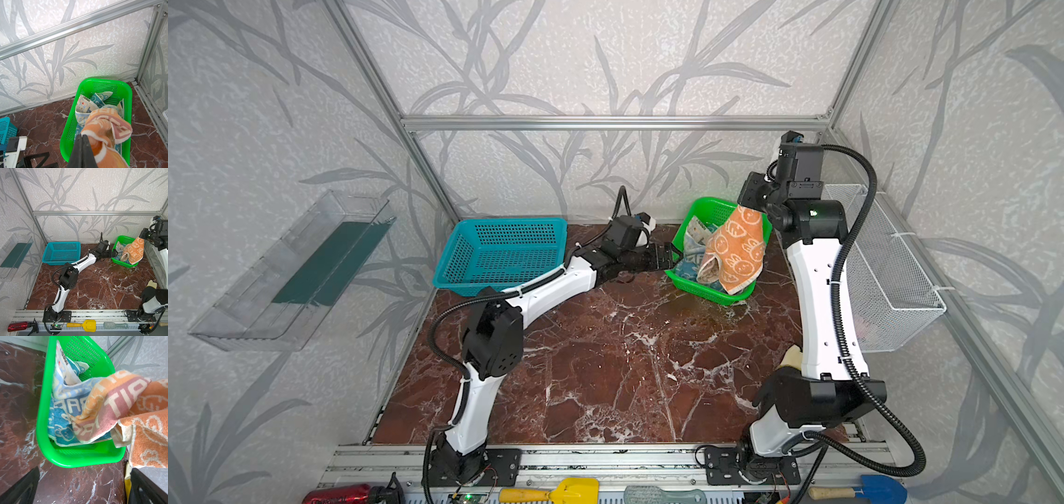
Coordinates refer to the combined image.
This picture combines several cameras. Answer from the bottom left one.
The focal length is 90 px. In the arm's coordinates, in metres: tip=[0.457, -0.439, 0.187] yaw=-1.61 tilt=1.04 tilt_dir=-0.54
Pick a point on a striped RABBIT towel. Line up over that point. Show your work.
Striped RABBIT towel: at (114, 404)
Spot straight below the gripper: (35, 467)
Offset right in the image ~ 0.068 m
Offset up in the image ~ 0.099 m
Image right, in the arm's axes = (cos(yaw), sin(yaw)) = (cos(-1.61), sin(-1.61)) = (-0.039, -0.999)
Image up, in the arm's axes = (-sin(yaw), cos(yaw)) = (0.999, -0.039)
Move = offset right * image right + offset up * image up = 0.068 * (-0.039, -0.999) + 0.099 * (0.999, -0.039) = (0.096, -0.072) m
New position = tip + move = (0.457, -0.439) + (0.096, -0.072) = (0.553, -0.511) m
Distance to move = sqrt(0.096**2 + (-0.072)**2) = 0.120 m
Lined up to begin with (within 0.02 m)? 0.120 >= 0.02, so no
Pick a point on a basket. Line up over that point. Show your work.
Basket: at (43, 408)
Spot straight below the gripper: (35, 467)
Offset right in the image ~ -0.030 m (as if seen from straight overhead; perspective puts the point's pixel right of the landing spot)
Offset up in the image ~ 0.090 m
Image right, in the arm's axes = (cos(yaw), sin(yaw)) = (cos(-1.61), sin(-1.61)) = (-0.039, -0.999)
Image up, in the arm's axes = (-sin(yaw), cos(yaw)) = (0.999, -0.039)
Move = offset right * image right + offset up * image up = -0.030 * (-0.039, -0.999) + 0.090 * (0.999, -0.039) = (0.091, 0.026) m
New position = tip + move = (0.457, -0.439) + (0.091, 0.026) = (0.548, -0.413) m
Distance to move = sqrt(0.091**2 + 0.026**2) = 0.095 m
Lined up to begin with (within 0.02 m)? 0.095 >= 0.02, so no
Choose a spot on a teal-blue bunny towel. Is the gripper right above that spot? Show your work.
Teal-blue bunny towel: at (62, 418)
Spot straight below the gripper: (35, 467)
Offset right in the image ~ 0.023 m
Offset up in the image ~ 0.098 m
Image right, in the arm's axes = (cos(yaw), sin(yaw)) = (cos(-1.61), sin(-1.61)) = (-0.039, -0.999)
Image up, in the arm's axes = (-sin(yaw), cos(yaw)) = (0.999, -0.039)
Move = offset right * image right + offset up * image up = 0.023 * (-0.039, -0.999) + 0.098 * (0.999, -0.039) = (0.097, -0.027) m
New position = tip + move = (0.457, -0.439) + (0.097, -0.027) = (0.554, -0.466) m
Distance to move = sqrt(0.097**2 + (-0.027)**2) = 0.101 m
Lined up (within 0.02 m)? 0.101 >= 0.02, so no
